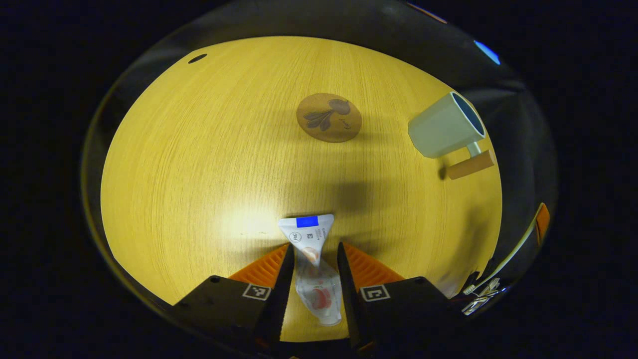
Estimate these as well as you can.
The estimated depth of the wooden desktop at (x=199, y=149) from the camera is 15 centimeters.
Comparing point (x=325, y=102) with the cup at (x=443, y=127), the object at greater depth is point (x=325, y=102).
The z-distance from the camera to the toothpaste tube at (x=313, y=271) is 13 centimeters.
